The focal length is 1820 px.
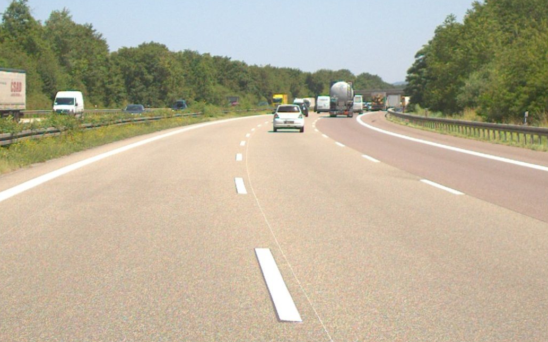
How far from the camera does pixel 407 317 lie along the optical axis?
526 inches

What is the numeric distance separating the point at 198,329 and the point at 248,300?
72.9 inches

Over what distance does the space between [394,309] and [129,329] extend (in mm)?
2548

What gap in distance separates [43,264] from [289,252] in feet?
9.95

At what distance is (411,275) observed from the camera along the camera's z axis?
54.5 ft

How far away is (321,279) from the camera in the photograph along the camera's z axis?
16121 millimetres

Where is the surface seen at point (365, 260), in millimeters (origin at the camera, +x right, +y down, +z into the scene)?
(919, 887, 18280)

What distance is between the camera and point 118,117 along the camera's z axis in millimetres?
79706

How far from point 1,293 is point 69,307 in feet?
3.75

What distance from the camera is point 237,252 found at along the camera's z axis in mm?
18968

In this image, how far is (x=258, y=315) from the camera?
13.3 m

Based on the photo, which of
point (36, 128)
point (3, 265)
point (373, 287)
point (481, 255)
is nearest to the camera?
point (373, 287)

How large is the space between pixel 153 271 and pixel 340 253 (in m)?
3.05

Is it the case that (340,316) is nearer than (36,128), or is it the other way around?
(340,316)

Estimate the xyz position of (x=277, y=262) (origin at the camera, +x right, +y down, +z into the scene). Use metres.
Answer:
(0.04, 0.89, 17.76)

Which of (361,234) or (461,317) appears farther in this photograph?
(361,234)

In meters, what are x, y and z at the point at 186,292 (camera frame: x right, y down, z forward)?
(-0.71, 0.99, 14.79)

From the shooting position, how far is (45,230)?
2179 centimetres

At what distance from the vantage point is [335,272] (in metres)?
16.9

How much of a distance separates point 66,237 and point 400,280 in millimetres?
5759

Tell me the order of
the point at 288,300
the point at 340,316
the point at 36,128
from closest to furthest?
the point at 340,316 → the point at 288,300 → the point at 36,128

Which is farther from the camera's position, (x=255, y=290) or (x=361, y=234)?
(x=361, y=234)

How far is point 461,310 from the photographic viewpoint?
548 inches
